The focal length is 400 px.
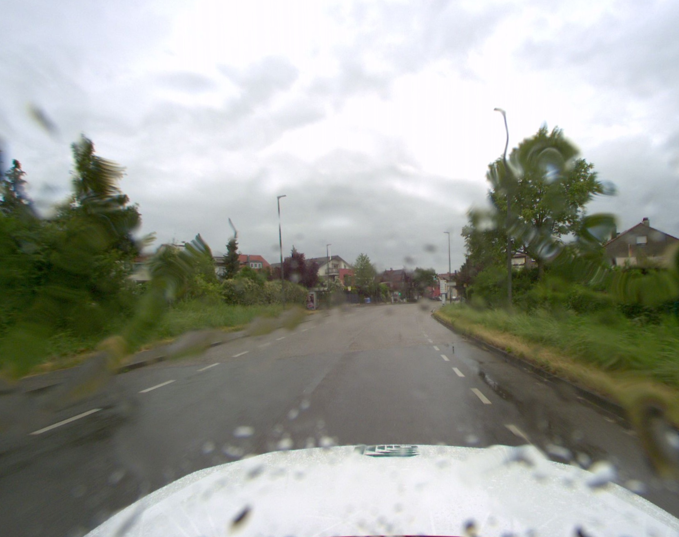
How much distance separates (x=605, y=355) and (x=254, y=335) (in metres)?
13.1

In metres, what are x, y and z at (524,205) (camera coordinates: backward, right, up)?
(-24.71, 12.03, 4.02)

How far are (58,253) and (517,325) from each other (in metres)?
14.5

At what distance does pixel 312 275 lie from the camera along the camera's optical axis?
48389 mm

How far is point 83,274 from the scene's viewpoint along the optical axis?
40.5ft

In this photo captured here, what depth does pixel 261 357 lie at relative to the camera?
420 inches

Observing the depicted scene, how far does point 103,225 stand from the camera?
653 inches

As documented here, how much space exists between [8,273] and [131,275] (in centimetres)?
296

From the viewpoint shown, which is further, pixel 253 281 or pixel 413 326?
pixel 253 281

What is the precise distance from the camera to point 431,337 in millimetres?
14741

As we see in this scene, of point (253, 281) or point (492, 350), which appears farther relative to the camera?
point (253, 281)

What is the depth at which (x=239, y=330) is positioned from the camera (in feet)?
62.3

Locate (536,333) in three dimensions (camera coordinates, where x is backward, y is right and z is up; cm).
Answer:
(-957, 508, -164)

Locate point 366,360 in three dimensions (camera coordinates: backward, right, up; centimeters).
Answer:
(-969, 72, -226)

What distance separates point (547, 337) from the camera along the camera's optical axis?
8.81 m

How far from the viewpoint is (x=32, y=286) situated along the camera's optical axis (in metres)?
12.1

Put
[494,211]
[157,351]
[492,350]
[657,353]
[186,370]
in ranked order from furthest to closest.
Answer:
[494,211]
[157,351]
[492,350]
[186,370]
[657,353]

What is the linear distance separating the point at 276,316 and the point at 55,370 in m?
17.8

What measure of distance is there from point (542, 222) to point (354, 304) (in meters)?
46.5

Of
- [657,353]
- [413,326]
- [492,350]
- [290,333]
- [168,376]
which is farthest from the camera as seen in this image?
[413,326]

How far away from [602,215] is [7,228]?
30.0 meters

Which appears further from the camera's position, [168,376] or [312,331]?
[312,331]

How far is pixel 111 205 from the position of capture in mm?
17141
